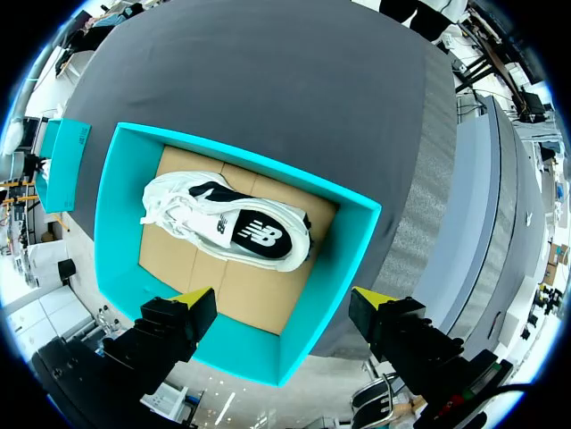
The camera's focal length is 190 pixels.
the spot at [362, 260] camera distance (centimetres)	32.2
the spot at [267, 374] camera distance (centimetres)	22.5
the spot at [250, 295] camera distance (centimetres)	32.9
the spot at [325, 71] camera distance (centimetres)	28.6
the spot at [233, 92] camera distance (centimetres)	29.6
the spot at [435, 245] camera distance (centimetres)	32.2
